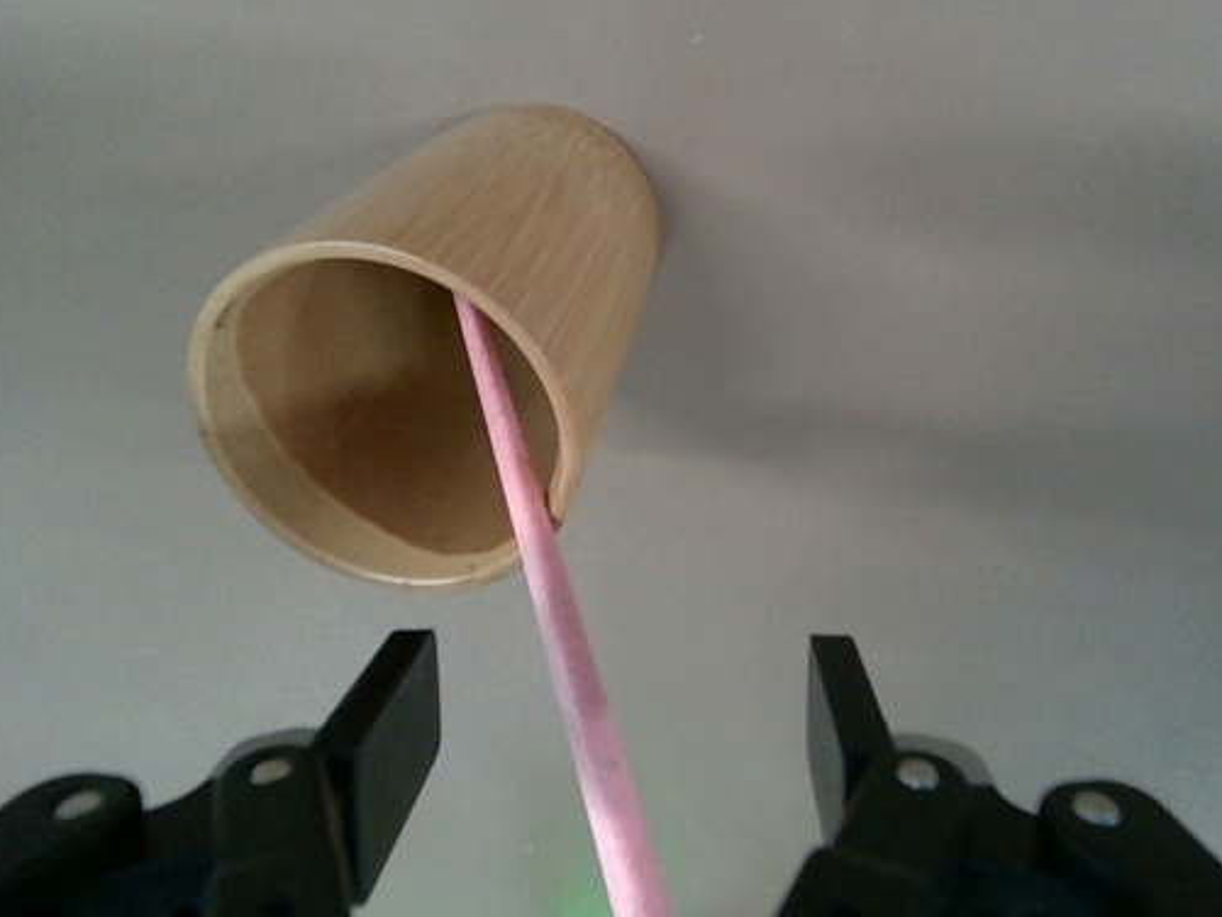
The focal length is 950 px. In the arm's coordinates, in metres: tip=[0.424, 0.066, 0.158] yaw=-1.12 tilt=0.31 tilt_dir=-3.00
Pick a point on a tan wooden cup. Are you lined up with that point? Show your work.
Tan wooden cup: pixel (430, 347)
Where the gripper would land: (700, 316)
Gap right in the picture ≈ -0.072 m
Gap up in the picture ≈ 0.012 m, ignoring height (the point only appears below the landing spot because of the viewpoint)
Picture right, in the arm's axes = (cos(yaw), sin(yaw)) = (cos(-1.12), sin(-1.12)) = (0.436, -0.900)
Picture up, in the arm's axes = (-sin(yaw), cos(yaw)) = (0.900, 0.436)
Move = gap right × picture right + gap up × picture up = -0.072 × (0.436, -0.900) + 0.012 × (0.900, 0.436) = (-0.021, 0.070) m
New position = tip + move = (0.424, 0.066) + (-0.021, 0.070) = (0.403, 0.136) m
Distance to move = √((-0.021)² + 0.070²) = 0.073 m
Lined up (within 0.02 m)? 0.073 ≥ 0.02, so no
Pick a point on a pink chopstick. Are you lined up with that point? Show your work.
Pink chopstick: pixel (542, 576)
Where the gripper would land: (700, 316)
Gap right in the picture ≈ -0.020 m
Gap up in the picture ≈ 0.005 m, ignoring height (the point only appears below the landing spot because of the viewpoint)
Picture right, in the arm's axes = (cos(yaw), sin(yaw)) = (cos(-1.12), sin(-1.12)) = (0.436, -0.900)
Picture up, in the arm's axes = (-sin(yaw), cos(yaw)) = (0.900, 0.436)
Move = gap right × picture right + gap up × picture up = -0.020 × (0.436, -0.900) + 0.005 × (0.900, 0.436) = (-0.004, 0.020) m
New position = tip + move = (0.424, 0.066) + (-0.004, 0.020) = (0.420, 0.086) m
Distance to move = √((-0.004)² + 0.020²) = 0.02040 m
Lined up (within 0.02 m)? 0.02040 ≥ 0.02, so no
